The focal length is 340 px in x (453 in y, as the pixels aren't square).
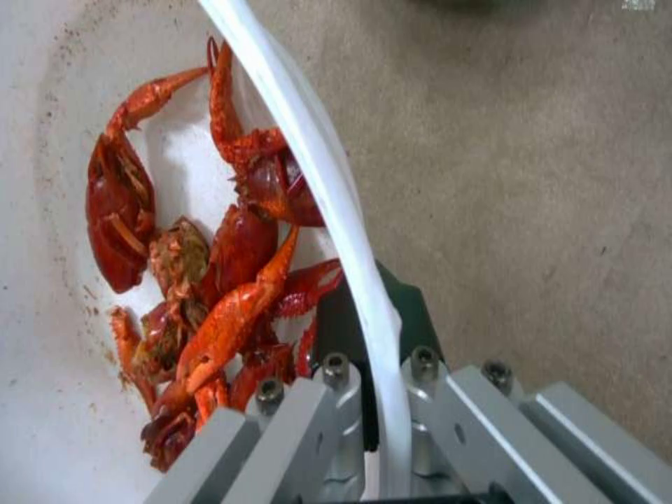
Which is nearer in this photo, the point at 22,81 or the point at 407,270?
the point at 22,81

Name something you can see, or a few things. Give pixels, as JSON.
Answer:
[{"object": "white plate", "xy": [337, 203]}]

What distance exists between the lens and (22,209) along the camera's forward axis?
18.6 cm

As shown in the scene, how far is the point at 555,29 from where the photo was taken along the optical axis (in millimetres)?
595

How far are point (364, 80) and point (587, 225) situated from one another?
0.48 m

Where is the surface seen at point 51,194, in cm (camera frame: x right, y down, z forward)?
(-16.1, -2.4, 19.0)

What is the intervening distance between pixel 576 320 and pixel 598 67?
13.06 inches

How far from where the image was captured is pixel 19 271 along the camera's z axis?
0.19 metres

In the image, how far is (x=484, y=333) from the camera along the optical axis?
0.70m

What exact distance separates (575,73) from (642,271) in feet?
0.91

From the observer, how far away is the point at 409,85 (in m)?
0.71

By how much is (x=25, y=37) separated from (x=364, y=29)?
0.67 m

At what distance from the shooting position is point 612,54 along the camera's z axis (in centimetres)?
56.2

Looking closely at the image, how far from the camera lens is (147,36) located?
0.17 meters

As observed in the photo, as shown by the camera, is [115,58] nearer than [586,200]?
Yes

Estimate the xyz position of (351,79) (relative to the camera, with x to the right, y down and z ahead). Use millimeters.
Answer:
(32, -285, 755)

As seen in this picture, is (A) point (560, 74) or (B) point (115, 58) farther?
(A) point (560, 74)

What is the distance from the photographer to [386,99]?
2.394 feet
